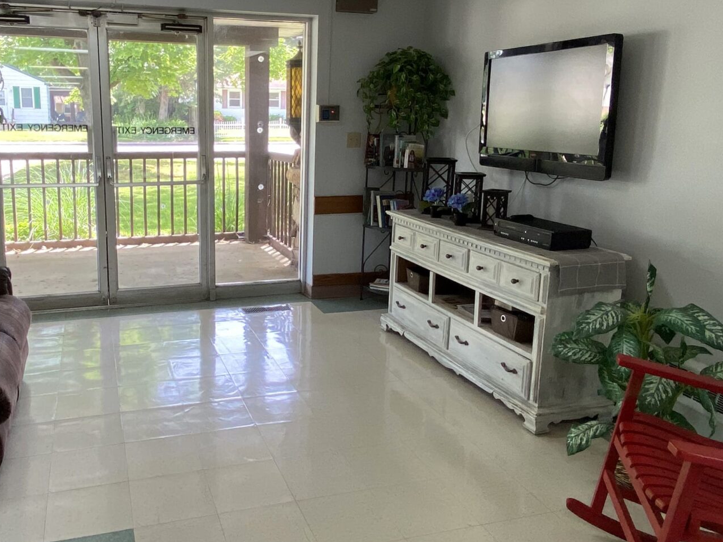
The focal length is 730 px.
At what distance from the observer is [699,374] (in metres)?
2.63

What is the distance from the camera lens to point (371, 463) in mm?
3003

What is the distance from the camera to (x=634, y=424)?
248 centimetres

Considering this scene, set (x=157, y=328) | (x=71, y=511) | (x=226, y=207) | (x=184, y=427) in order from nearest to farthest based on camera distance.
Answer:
(x=71, y=511) → (x=184, y=427) → (x=157, y=328) → (x=226, y=207)

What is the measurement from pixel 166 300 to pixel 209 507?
2.98 m

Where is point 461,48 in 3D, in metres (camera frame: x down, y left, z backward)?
(-1.50, -0.65, -5.16)

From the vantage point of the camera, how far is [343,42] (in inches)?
211

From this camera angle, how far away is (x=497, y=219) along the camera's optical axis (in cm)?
393

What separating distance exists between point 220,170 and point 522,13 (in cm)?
243

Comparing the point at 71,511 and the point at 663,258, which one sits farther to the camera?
the point at 663,258

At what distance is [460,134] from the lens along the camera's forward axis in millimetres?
5199

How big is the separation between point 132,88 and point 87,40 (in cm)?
42

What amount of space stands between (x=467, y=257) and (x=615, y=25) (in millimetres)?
1317

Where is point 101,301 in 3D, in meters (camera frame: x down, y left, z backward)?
(0.22, 1.91, -5.14)

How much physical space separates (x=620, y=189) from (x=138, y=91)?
125 inches

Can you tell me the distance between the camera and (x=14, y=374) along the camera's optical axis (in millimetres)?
2856

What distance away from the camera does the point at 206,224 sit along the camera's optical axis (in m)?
5.33

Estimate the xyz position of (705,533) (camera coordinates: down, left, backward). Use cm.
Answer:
(70, -90, -204)

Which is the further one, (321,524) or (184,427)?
(184,427)

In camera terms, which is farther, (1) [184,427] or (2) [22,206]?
(2) [22,206]

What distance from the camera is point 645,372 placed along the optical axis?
2.41 m

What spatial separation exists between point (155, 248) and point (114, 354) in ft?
5.33

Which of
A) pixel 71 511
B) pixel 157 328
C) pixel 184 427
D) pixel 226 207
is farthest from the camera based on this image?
pixel 226 207
